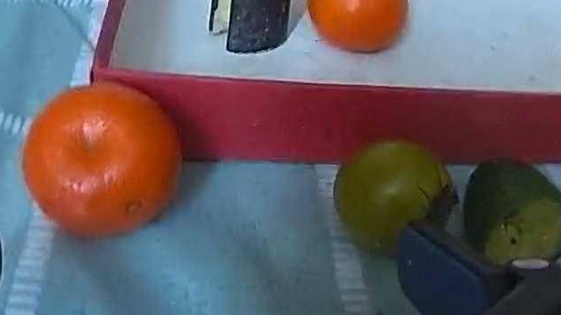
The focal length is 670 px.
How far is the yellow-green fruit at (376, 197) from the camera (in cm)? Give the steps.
True span ≈ 3.1 cm
Opposite edges: (346, 230), (423, 147)
Apparent span = √((423 - 346)² + (230 - 147)²) = 113 px
Depth = focal length · true span / apparent span = 670 · 3.1 / 113 = 18.4 cm
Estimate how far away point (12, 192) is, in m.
0.204
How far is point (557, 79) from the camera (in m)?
0.269
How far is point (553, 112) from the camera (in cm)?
20.2
